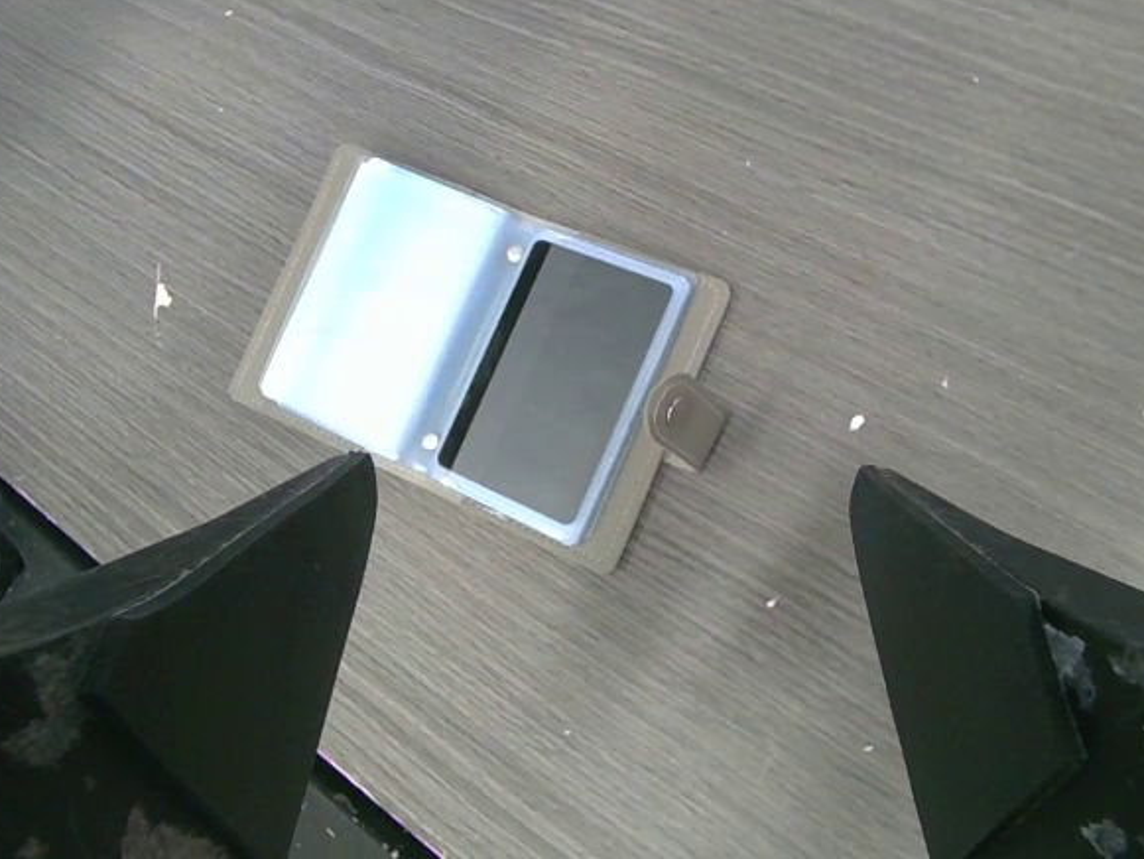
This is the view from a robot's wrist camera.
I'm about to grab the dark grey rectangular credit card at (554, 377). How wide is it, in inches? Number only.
2.0
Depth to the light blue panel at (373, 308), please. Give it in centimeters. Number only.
29.8
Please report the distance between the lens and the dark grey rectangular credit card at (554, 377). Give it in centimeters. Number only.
28.7
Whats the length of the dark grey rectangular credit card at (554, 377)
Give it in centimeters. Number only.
8.5
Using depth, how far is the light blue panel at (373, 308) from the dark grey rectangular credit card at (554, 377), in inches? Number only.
2.8
